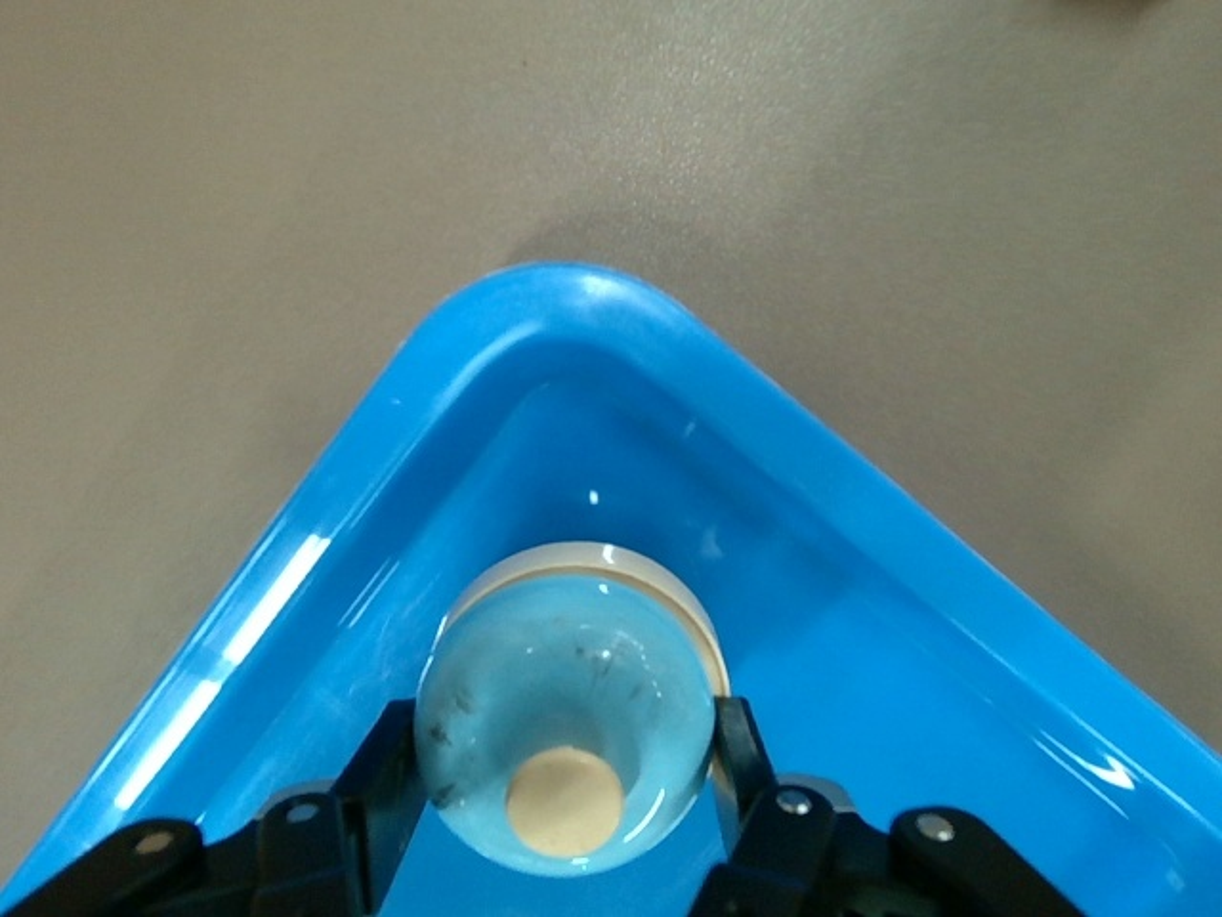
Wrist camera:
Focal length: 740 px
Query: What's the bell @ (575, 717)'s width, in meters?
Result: approx. 0.054 m
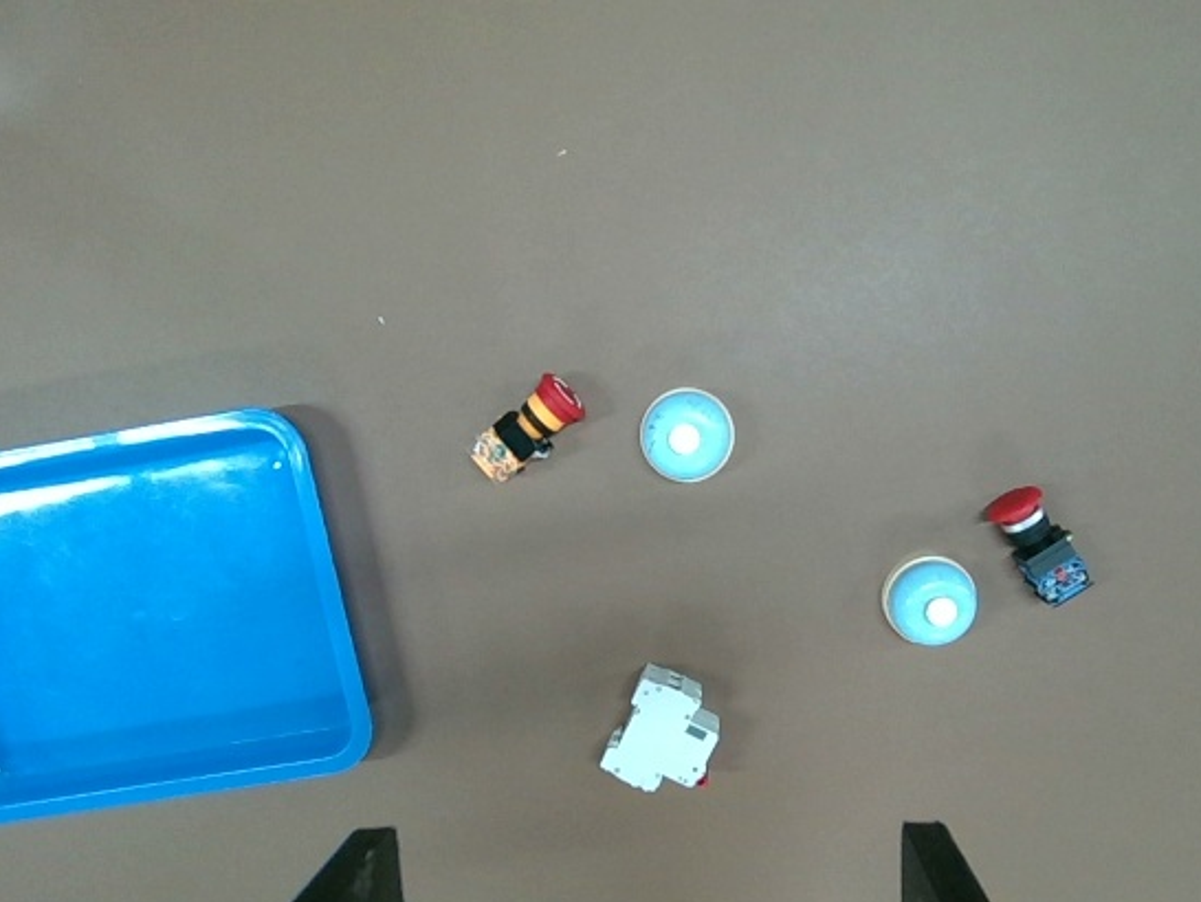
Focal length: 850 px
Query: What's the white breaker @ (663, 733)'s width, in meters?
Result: approx. 0.066 m
